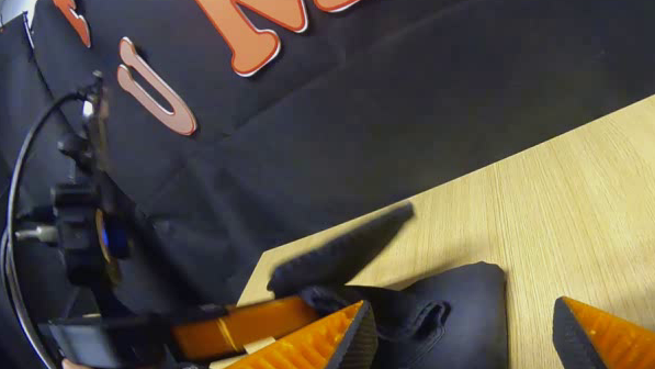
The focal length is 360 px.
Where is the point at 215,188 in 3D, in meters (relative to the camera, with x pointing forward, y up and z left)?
(0.910, -0.016, 0.303)

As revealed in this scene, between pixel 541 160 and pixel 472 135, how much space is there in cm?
12.4

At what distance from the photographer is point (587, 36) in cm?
34.1

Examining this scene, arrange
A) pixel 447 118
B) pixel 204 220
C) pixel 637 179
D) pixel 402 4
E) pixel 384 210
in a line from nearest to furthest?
pixel 637 179, pixel 402 4, pixel 447 118, pixel 384 210, pixel 204 220

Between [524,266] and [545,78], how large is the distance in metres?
0.308

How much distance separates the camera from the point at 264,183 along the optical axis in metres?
0.804

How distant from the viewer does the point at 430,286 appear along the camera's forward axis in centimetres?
39.3

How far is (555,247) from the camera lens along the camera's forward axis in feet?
1.135

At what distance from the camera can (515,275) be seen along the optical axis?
36.4cm

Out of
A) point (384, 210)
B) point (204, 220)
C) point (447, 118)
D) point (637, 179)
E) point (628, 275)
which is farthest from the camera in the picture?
point (204, 220)

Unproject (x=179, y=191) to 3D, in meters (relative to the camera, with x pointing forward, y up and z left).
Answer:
(0.977, -0.030, 0.446)

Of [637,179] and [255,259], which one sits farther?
[255,259]

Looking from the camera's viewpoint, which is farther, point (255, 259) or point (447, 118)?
point (255, 259)

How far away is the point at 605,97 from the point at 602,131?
0.063 m

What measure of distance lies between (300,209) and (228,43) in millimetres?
443

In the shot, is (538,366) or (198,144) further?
(198,144)

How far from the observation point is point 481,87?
0.463m

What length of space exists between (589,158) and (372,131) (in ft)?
1.171

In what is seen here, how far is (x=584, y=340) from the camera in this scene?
0.282 ft

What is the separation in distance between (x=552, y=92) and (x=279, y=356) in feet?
1.703

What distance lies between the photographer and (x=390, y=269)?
54.8cm

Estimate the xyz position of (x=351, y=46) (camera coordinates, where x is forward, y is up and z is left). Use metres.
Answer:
(0.486, 0.228, -0.025)

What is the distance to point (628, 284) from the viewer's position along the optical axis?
240 millimetres
